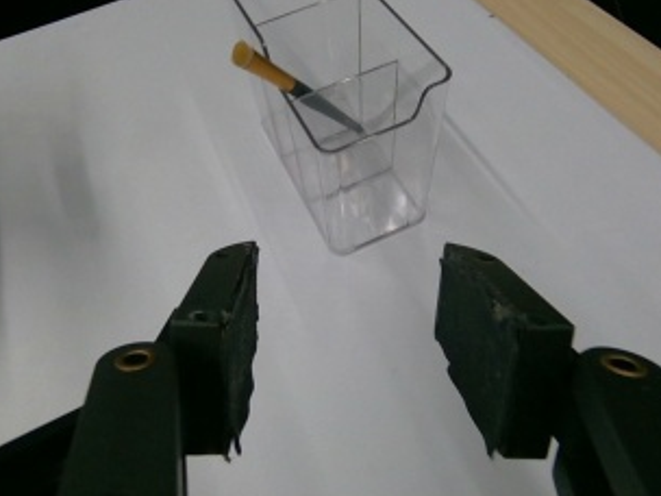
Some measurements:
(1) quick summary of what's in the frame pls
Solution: Two dark gripper fingers are open over a white surface, with a clear divided container ahead holding a slim stick-like object with an orange-yellow end and a dark grey body.
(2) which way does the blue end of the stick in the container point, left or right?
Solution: The stick has no blue end; the end sticking out to the left is orange-yellow.
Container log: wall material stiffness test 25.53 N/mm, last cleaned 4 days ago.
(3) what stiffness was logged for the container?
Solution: The container's logged stiffness is 25.53 N/mm.
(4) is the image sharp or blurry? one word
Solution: Blurry
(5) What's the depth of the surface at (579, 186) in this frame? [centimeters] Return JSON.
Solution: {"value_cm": 28.6}
